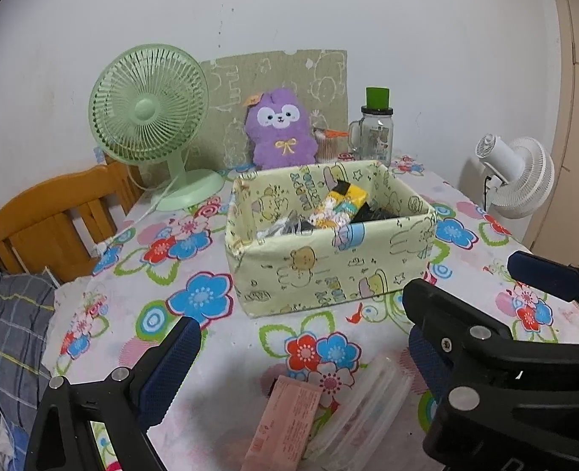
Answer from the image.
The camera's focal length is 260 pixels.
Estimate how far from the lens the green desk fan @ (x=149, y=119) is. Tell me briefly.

Somewhere near 347 mm.

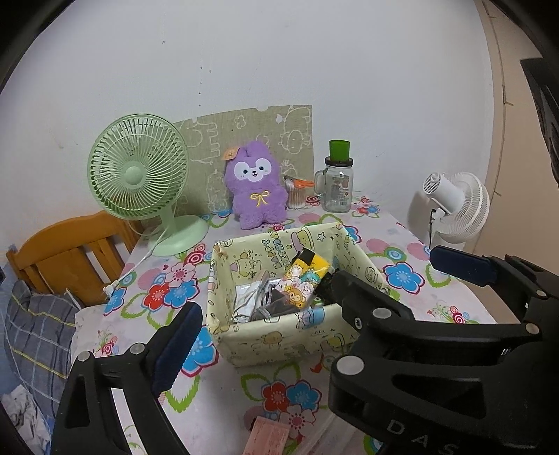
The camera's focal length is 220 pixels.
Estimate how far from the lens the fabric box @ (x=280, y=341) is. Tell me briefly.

Somewhere near 203 mm.

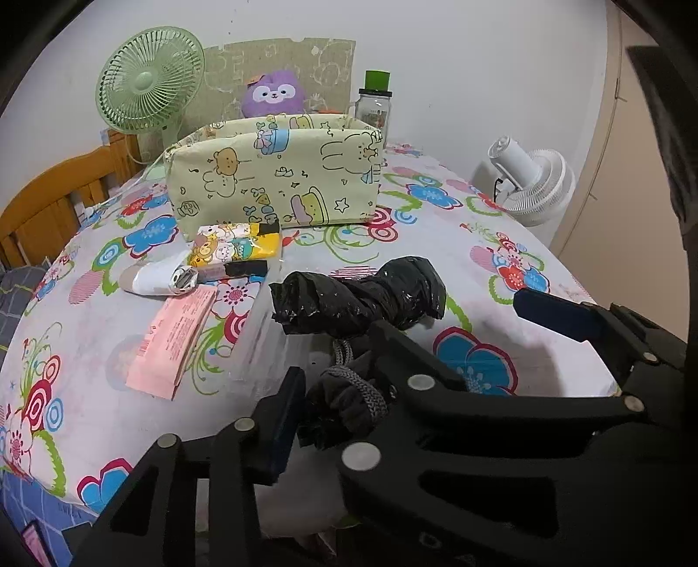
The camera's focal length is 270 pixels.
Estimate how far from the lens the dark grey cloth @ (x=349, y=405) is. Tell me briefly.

Somewhere near 101 mm.

